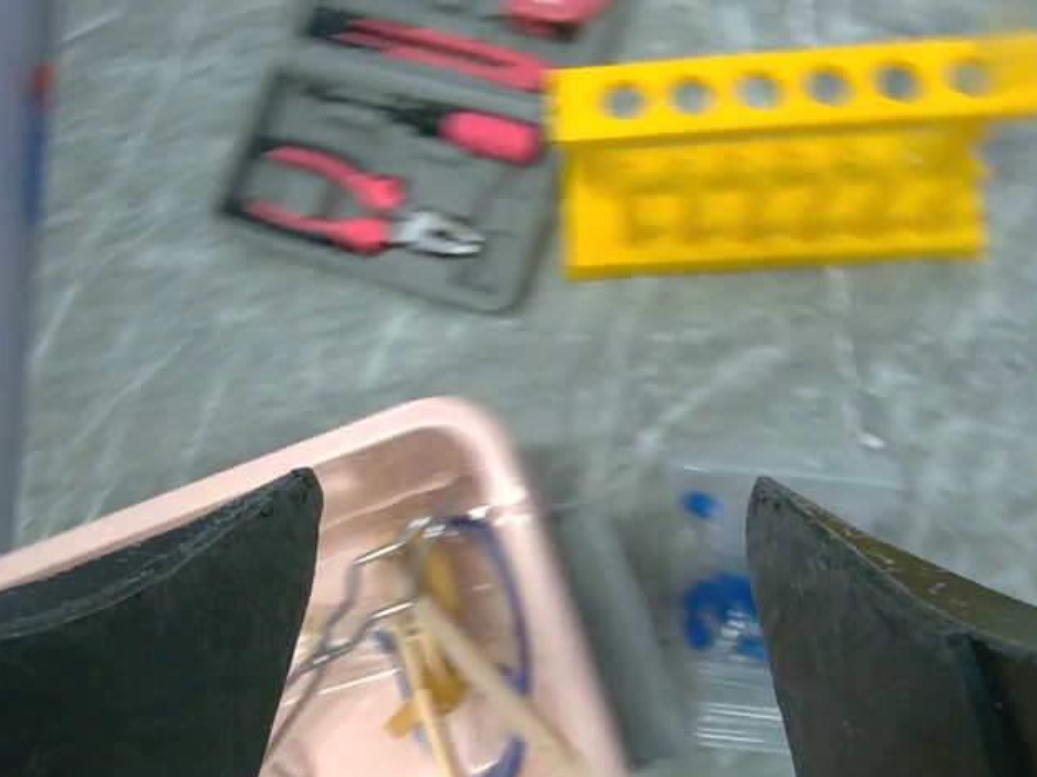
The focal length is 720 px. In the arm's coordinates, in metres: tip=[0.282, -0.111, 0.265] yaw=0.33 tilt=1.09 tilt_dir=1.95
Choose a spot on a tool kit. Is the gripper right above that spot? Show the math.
Tool kit: pixel (391, 174)
Spot straight below the gripper: (588, 524)
Error right in the image ≈ -0.120 m
Error up in the image ≈ 0.206 m
Image right, in the arm's axes = (cos(yaw), sin(yaw)) = (cos(0.33), sin(0.33)) = (0.946, 0.324)
Image up, in the arm's axes = (-sin(yaw), cos(yaw)) = (-0.324, 0.946)
Move = error right × image right + error up × image up = -0.120 × (0.946, 0.324) + 0.206 × (-0.324, 0.946) = (-0.180, 0.156) m
New position = tip + move = (0.282, -0.111) + (-0.180, 0.156) = (0.102, 0.045) m
Distance to move = √((-0.180)² + 0.156²) = 0.238 m
Lined up (within 0.02 m)? 0.238 ≥ 0.02, so no
